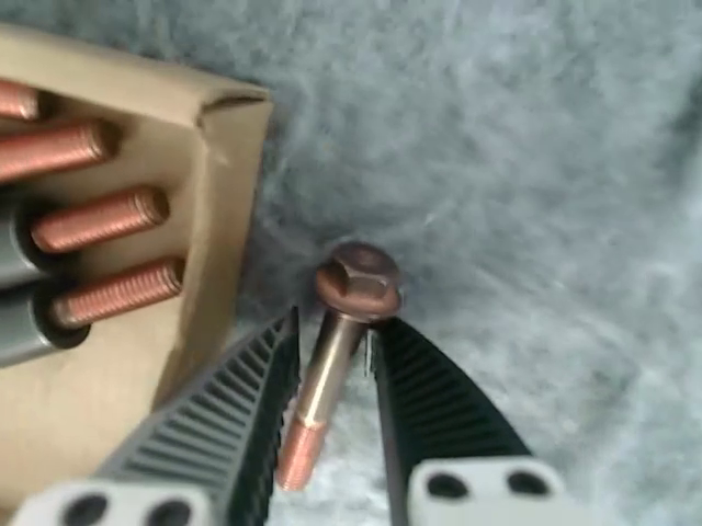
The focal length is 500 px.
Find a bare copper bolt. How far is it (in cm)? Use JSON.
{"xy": [137, 208], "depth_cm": 11.2}
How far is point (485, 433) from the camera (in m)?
0.083
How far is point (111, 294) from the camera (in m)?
0.119
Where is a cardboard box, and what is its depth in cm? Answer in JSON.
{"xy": [108, 395], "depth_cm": 14.8}
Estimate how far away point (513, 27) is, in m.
0.103
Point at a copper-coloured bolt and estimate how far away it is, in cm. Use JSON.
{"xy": [83, 143], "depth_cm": 10.8}
